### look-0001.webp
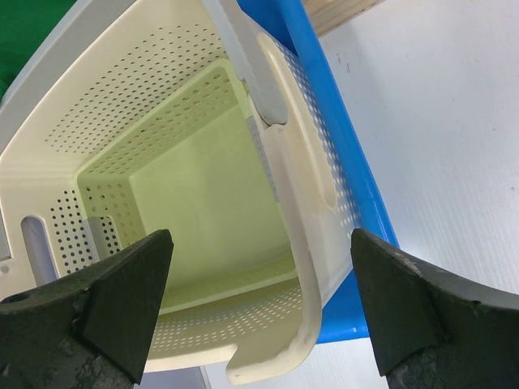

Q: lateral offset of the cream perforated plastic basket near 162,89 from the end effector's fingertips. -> 0.103 m left
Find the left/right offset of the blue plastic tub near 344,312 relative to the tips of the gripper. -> 0.068 m right
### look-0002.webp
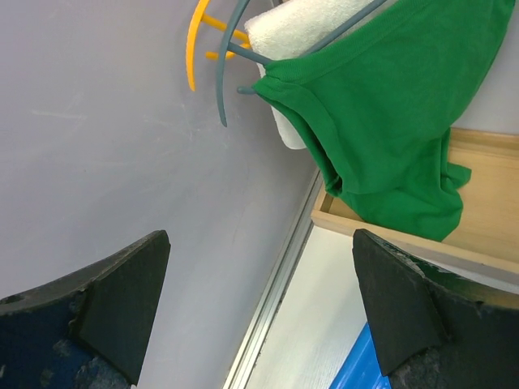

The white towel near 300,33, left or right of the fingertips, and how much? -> 0.035 m right
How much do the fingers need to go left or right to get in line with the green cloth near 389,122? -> 0.157 m right
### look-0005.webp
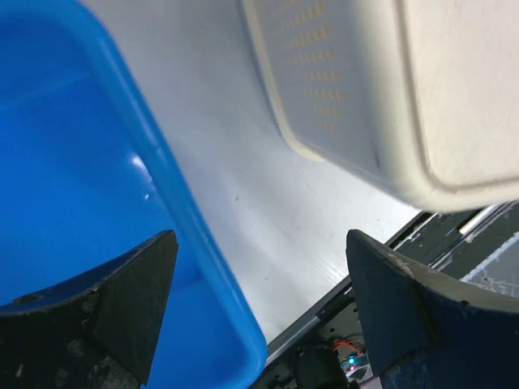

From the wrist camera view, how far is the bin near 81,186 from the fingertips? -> roughly 0.226 m
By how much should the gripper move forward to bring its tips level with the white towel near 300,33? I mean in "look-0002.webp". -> roughly 0.199 m
